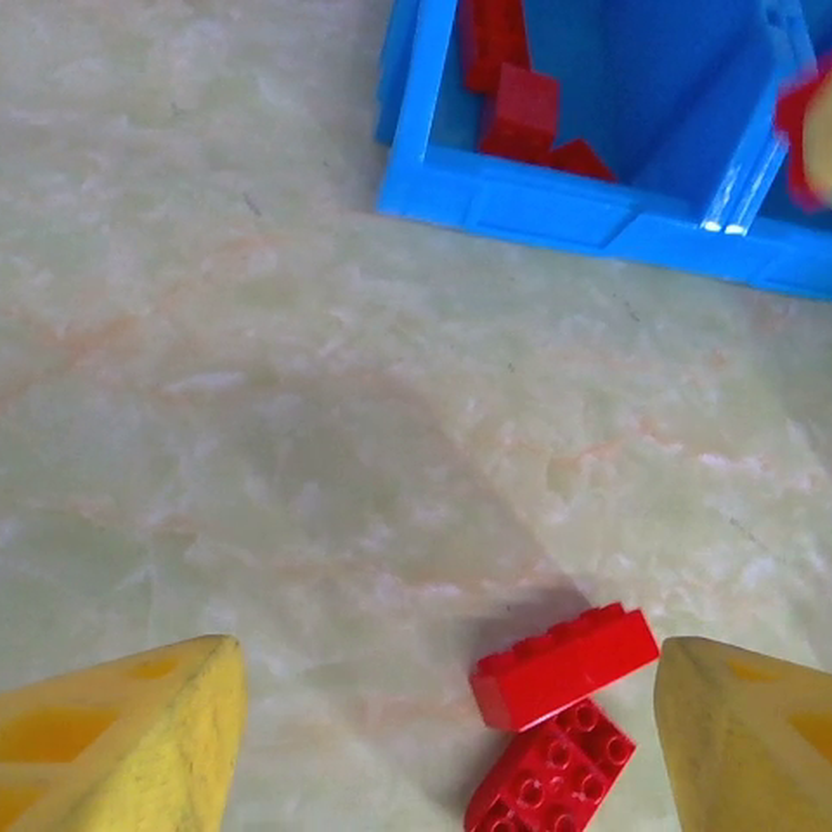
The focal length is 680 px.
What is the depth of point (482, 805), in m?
0.23
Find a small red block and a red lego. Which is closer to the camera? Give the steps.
Small red block: pixel (520, 113), depth ≈ 32.5 cm
Red lego: pixel (524, 683), depth ≈ 23.3 cm
Depths: 23.3 < 32.5
Closer: red lego
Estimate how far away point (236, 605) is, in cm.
24.3
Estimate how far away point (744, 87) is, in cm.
28.3
